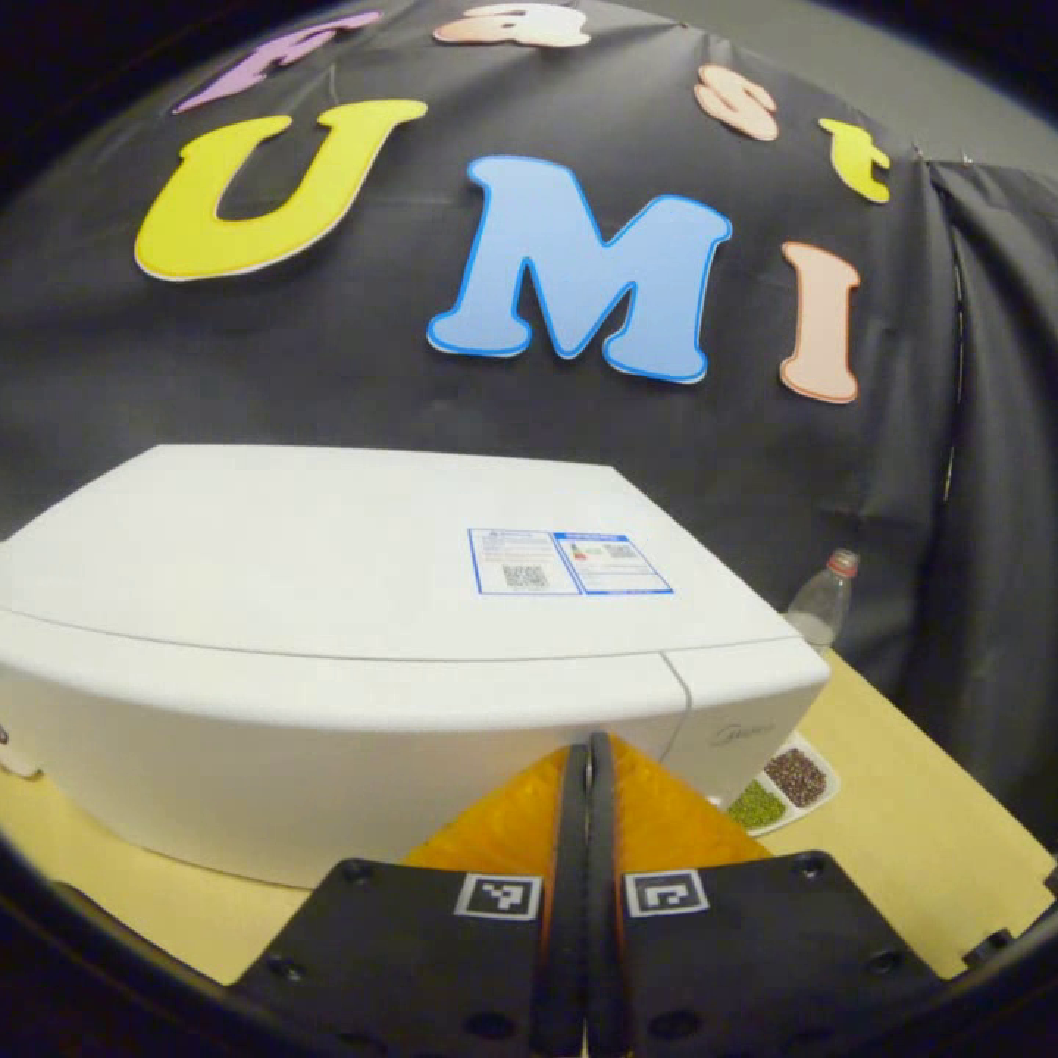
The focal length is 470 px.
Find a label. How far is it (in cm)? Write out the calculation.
Pixel: (526, 560)
Opposite edges: (473, 562), (647, 562)
Size in the image = 647 − 473 = 174 px
Physical size ≈ 8.9 cm
Distance from the camera = focal length × physical size ÷ size in the image = 470 × 8.9 ÷ 174 = 24.0 cm
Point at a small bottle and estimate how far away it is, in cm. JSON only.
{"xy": [820, 604], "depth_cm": 44.7}
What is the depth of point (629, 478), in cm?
61.6
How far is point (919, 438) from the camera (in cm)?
69.9
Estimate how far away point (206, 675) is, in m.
0.112
